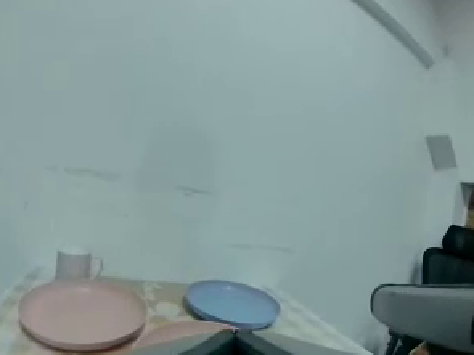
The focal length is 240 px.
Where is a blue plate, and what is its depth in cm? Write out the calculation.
Position in the image: (230, 302)
Endpoints: (186, 294), (278, 315)
Span in pixels = √((278 - 186)² + (315 - 294)²) = 94 px
True span ≈ 24.6 cm
Depth = focal length · true span / span in pixels = 240 · 24.6 / 94 = 62.8 cm
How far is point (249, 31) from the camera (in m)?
0.71
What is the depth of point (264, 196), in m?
0.80
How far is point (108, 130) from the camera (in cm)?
60.8
